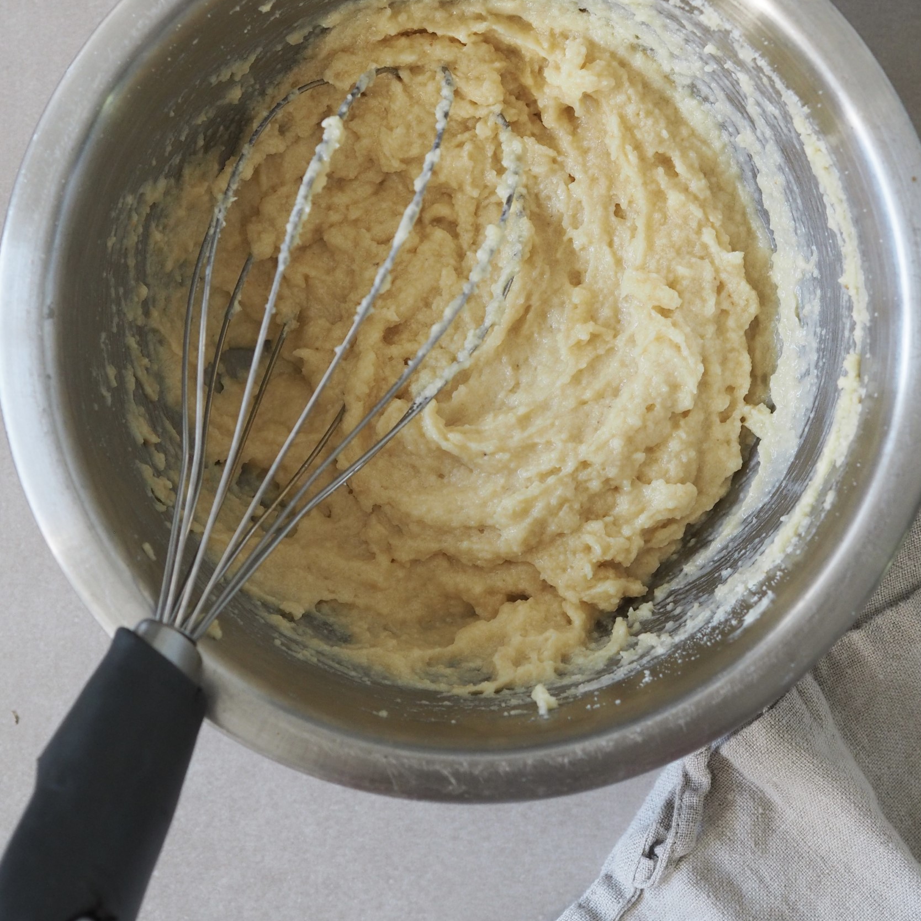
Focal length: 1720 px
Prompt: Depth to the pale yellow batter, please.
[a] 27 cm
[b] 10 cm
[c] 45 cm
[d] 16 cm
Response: c

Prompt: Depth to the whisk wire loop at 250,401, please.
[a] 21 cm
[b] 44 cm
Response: b

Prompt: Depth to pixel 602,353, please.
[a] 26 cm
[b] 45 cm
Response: b

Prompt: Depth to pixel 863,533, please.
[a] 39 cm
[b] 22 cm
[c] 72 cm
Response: a

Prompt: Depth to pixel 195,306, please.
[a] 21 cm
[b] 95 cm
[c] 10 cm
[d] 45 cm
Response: d

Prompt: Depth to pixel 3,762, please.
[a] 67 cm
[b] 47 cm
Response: b

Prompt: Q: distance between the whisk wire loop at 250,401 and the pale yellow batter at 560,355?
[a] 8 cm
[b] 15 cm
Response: a

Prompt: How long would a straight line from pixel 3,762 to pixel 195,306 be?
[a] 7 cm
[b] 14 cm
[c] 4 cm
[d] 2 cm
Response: b

